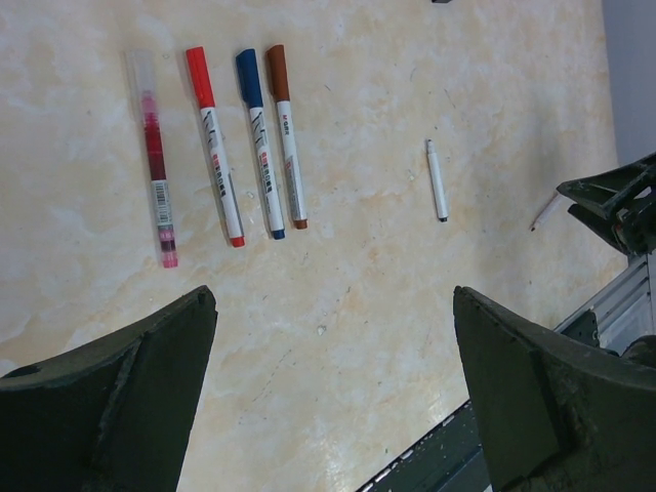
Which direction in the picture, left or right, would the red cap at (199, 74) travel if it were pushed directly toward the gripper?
Right.
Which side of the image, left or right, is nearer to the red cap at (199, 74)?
Left.
